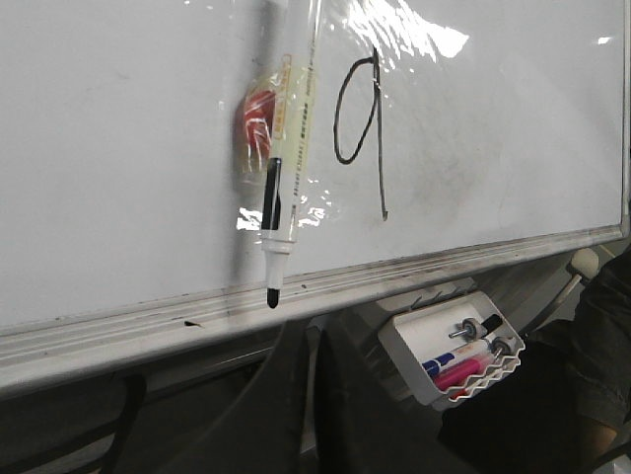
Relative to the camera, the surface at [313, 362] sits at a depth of 10.2 cm.
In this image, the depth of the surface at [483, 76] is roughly 35.6 cm.
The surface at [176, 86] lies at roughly 18.4 cm from the camera.
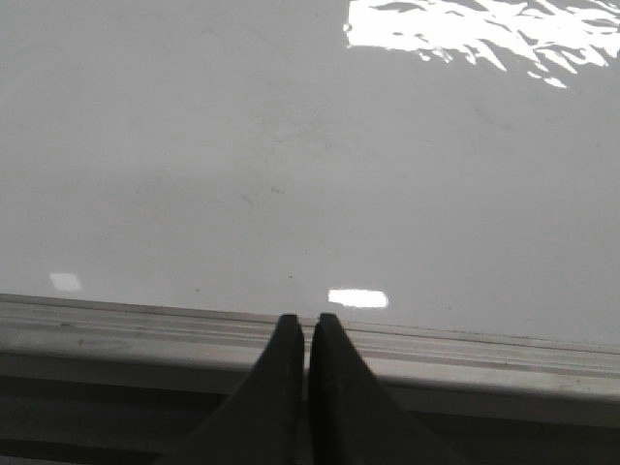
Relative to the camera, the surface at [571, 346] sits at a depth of 17.8 cm.
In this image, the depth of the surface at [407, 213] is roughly 18.1 cm.
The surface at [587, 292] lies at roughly 17.8 cm from the camera.
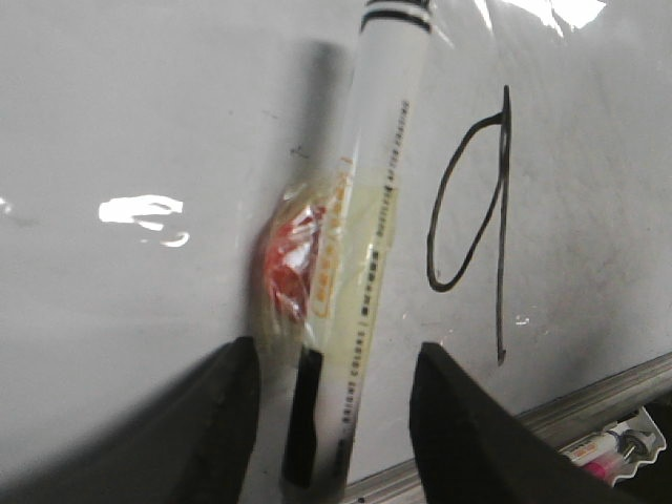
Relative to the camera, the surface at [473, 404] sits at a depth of 8.6 cm.
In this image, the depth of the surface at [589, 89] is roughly 20.6 cm.
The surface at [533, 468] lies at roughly 6.9 cm from the camera.
